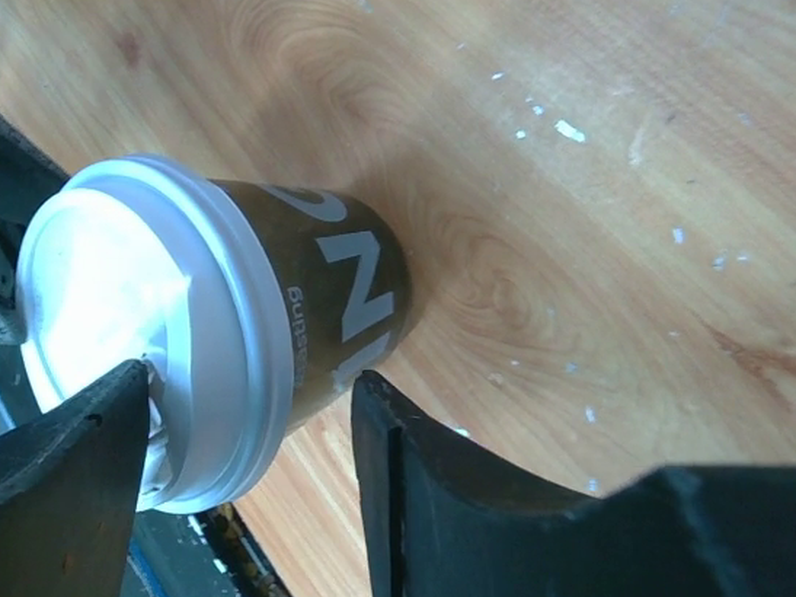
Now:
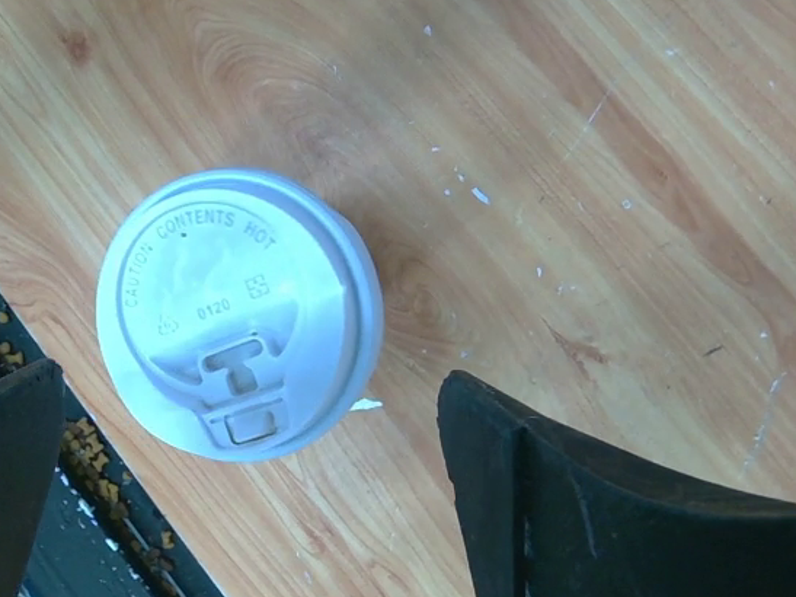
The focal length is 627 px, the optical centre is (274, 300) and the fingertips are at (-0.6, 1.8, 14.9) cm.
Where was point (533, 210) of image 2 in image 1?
[657, 139]
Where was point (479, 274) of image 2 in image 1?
[581, 248]
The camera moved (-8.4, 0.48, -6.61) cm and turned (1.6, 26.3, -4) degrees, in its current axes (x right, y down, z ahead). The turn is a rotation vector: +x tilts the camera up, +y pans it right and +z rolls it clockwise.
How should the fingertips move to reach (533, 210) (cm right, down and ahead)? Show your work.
Match in image 1: (657, 139)
Lens distortion: small
With the camera's turn undone = (657, 139) rotated by (-1.6, -26.3, 4) degrees = (337, 194)
Shift in x = 337 - 533 = -196 px
Pixels from centre = 337 - 274 = 63 px
Depth = (focal length * move right - pixels from centre * move ahead) / shift = (627 * (-8.4) - 63 * (-6.61)) / (-196) = (-5266.8 - (-416.43)) / (-196) = -4850.37 / (-196) = 24.7 cm
Right of the camera = (x - centre x) * depth / focal length = (533 - 274) * 24.7 / 627 = 10.2 cm
Down from the camera = (y - centre y) * depth / focal length = (210 - 300) * 24.7 / 627 = -3.5 cm
Offset = (right, down, depth) - fingertips = (10.2, -3.5, 24.7) - (-0.6, 1.8, 14.9) = (10.8, -5.3, 9.8) cm
Between the fingers? no
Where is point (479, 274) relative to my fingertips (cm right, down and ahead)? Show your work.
Match in image 1: (581, 248)
Lens distortion: small
With the camera's turn undone = (581, 248) rotated by (-1.6, -26.3, 4) degrees = (274, 280)
Shift in x = 274 - 479 = -205 px
Pixels from centre = 274 - 274 = 0 px
Depth = (focal length * move right - pixels from centre * move ahead) / shift = (627 * (-8.4) - 0 * (-6.61)) / (-205) = (-5266.8 - 0) / (-205) = -5266.8 / (-205) = 25.7 cm
Right of the camera = (x - centre x) * depth / focal length = (479 - 274) * 25.7 / 627 = 8.4 cm
Down from the camera = (y - centre y) * depth / focal length = (274 - 300) * 25.7 / 627 = -1.1 cm
Offset = (right, down, depth) - fingertips = (8.4, -1.1, 25.7) - (-0.6, 1.8, 14.9) = (9.0, -2.9, 10.8) cm
Between the fingers? no
